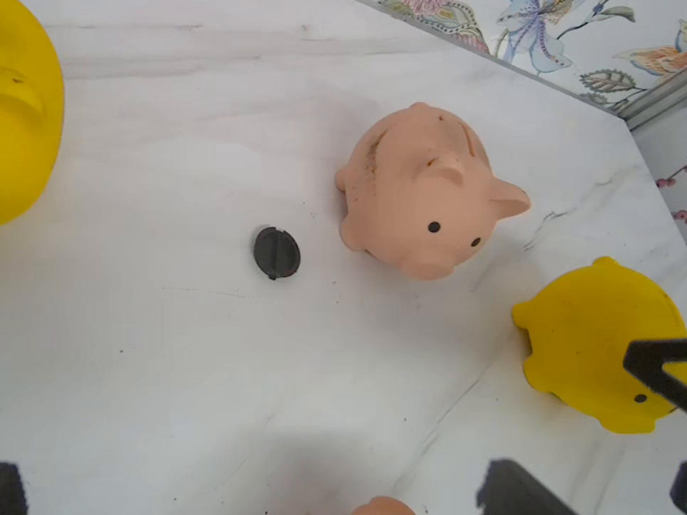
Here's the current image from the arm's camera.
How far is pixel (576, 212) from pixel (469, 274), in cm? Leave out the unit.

23.8

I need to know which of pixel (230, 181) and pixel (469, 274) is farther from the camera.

pixel (469, 274)

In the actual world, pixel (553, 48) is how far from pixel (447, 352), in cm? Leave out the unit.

54.4

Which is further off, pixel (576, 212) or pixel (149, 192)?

pixel (576, 212)

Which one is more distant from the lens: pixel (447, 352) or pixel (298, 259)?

pixel (447, 352)

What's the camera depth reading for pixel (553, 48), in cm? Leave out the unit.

74.6

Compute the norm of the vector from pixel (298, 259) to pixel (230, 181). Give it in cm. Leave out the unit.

7.1

